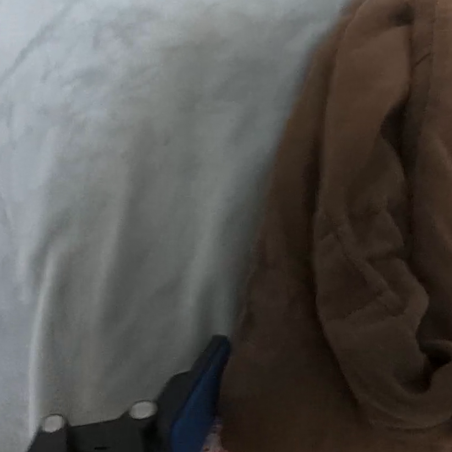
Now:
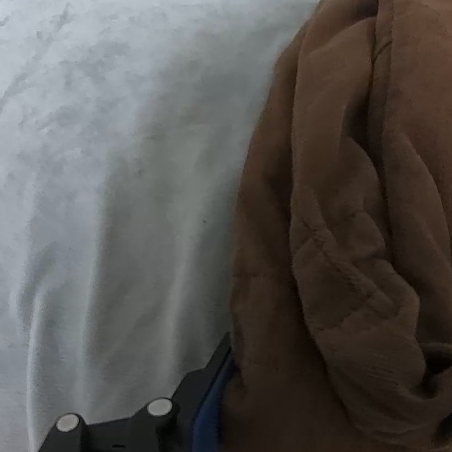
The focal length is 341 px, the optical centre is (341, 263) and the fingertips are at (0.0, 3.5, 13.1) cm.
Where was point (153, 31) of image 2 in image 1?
[187, 2]
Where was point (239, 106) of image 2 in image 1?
[268, 90]
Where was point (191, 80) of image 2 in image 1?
[222, 57]
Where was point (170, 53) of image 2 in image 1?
[202, 27]
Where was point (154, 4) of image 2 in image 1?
out of view
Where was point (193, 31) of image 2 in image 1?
[226, 9]
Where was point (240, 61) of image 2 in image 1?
[271, 46]
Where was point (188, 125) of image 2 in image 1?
[217, 101]
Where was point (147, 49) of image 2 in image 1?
[180, 20]
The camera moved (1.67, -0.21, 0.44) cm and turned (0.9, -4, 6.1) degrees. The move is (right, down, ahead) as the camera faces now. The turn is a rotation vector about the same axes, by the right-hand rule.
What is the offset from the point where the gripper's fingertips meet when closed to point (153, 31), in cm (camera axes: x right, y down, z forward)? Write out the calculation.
In image 1: (187, 2)
Lens distortion: too large to triangulate
Estimated depth ≈ 14.7 cm
Right of the camera ≈ -11.4 cm
Down from the camera ≈ -14.2 cm
Offset = (right, down, depth) − fingertips = (-11.4, -14.2, 14.7) − (0.0, 3.5, 13.1) = (-11.4, -17.7, 1.6) cm
Between the fingers? no
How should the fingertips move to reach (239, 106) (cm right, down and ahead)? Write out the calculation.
In image 1: (268, 90)
Lens distortion: significant, but it mostly cancels in the depth
Corrected for the turn = (268, 90) rotated by (-0.9, 4, -6.1) degrees = (276, 106)
Parallax in x = 276 − 239 = 37 px
Pixels from centre = 276 − 341 = -65 px
Depth = (focal length × move right − pixels from centre × move ahead) ÷ parallax = (341 × 1.67 − (-65) × 0.44) ÷ 37 = (569.47 − (-28.6)) ÷ 37 = 598.07 ÷ 37 = 16.2 cm
Right of the camera ≈ -5.4 cm
Down from the camera ≈ -8.4 cm
Offset = (right, down, depth) − fingertips = (-5.4, -8.4, 16.2) − (0.0, 3.5, 13.1) = (-5.4, -11.9, 3.1) cm
Between the fingers? no
